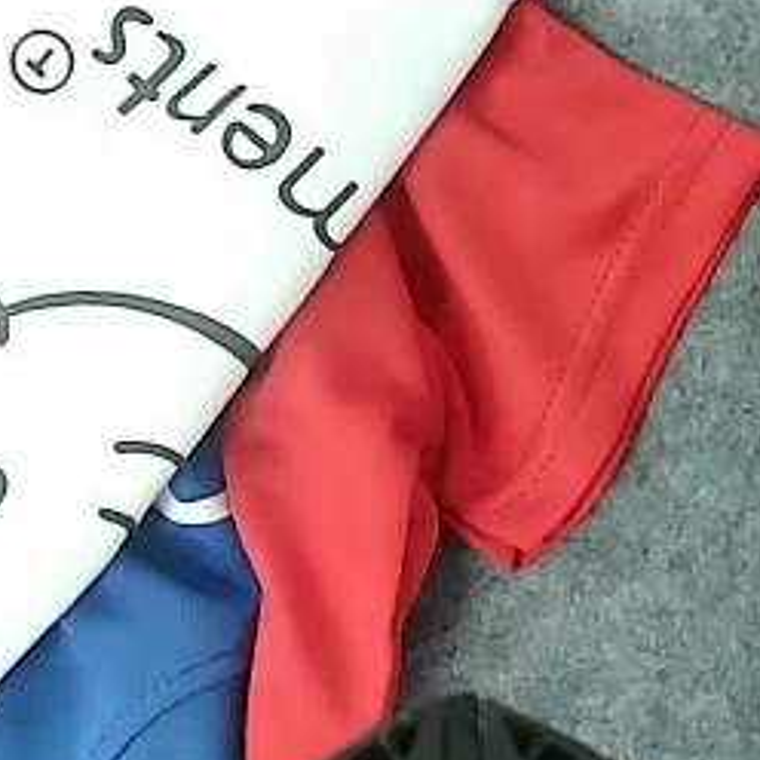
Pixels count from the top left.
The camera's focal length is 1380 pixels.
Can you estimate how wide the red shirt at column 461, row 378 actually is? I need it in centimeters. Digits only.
6.7
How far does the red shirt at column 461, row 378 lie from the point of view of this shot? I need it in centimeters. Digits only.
27.2
